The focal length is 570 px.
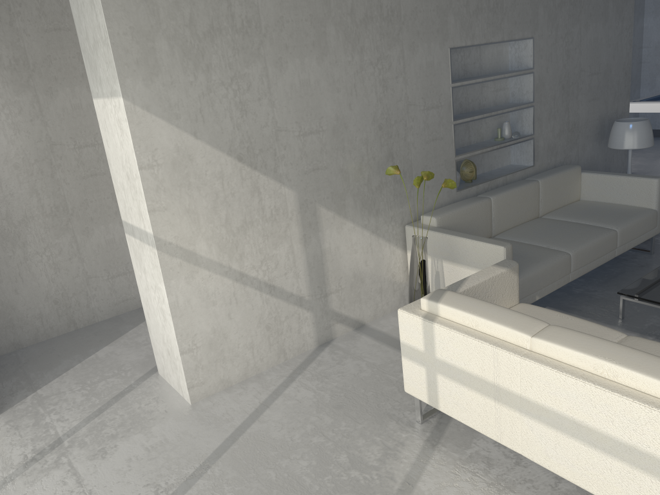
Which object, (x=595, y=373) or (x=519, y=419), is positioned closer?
(x=595, y=373)

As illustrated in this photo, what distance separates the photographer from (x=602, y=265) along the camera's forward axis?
427 centimetres

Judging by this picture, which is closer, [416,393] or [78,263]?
[416,393]

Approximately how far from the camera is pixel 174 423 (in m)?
2.98

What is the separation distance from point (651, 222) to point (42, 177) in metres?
4.37

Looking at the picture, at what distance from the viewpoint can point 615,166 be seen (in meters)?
5.39

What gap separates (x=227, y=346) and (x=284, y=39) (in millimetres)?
1706

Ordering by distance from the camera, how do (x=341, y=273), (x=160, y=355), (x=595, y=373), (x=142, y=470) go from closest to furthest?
1. (x=595, y=373)
2. (x=142, y=470)
3. (x=160, y=355)
4. (x=341, y=273)

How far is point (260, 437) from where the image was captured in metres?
2.78

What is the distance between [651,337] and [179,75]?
2.92 meters

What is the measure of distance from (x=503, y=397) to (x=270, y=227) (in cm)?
159

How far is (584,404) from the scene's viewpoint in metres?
1.92

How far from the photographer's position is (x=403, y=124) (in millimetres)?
3683

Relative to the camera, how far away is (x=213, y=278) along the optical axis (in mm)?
3072

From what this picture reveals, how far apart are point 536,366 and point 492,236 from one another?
2162 millimetres

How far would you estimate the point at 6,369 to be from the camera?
150 inches

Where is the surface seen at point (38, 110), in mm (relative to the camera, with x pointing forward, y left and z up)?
(3874, 1972, 928)

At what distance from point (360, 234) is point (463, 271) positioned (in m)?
0.68

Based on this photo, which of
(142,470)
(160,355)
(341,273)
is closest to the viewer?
(142,470)

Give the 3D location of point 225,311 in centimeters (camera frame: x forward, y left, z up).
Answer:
(315, 57, -35)

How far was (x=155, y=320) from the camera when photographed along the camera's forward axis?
3.22 metres

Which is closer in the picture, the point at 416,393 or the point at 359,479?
the point at 359,479

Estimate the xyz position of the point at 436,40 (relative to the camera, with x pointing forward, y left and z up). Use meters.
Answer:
(3.72, -0.69, 1.35)
